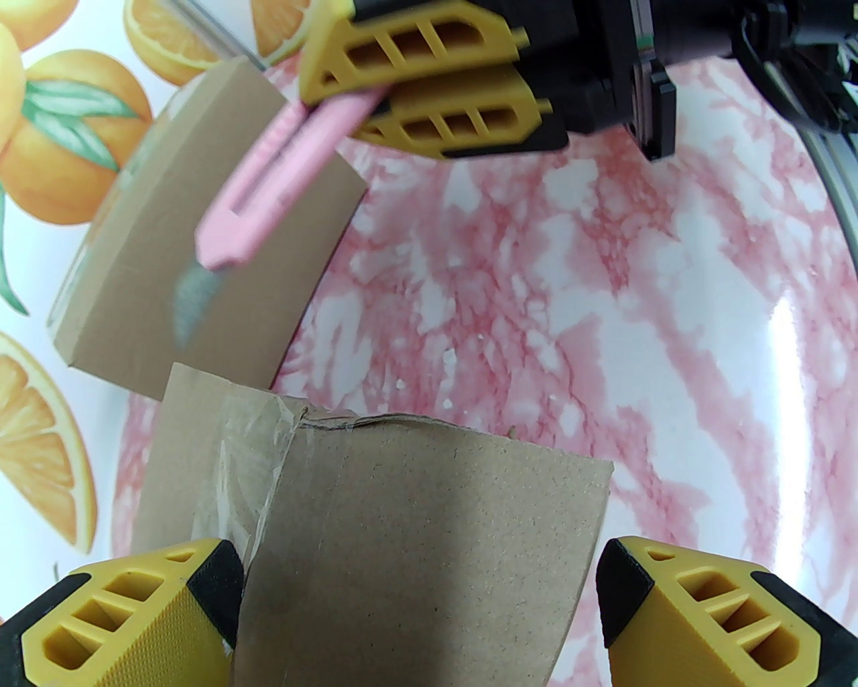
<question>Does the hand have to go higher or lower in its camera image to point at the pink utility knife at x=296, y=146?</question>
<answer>up</answer>
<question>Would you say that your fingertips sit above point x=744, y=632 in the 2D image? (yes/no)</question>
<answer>yes</answer>
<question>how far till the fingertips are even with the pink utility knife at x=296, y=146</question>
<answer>0.060 metres</answer>
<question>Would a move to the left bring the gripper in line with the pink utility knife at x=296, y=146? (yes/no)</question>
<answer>yes</answer>
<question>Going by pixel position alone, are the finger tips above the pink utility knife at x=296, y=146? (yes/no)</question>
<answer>no</answer>
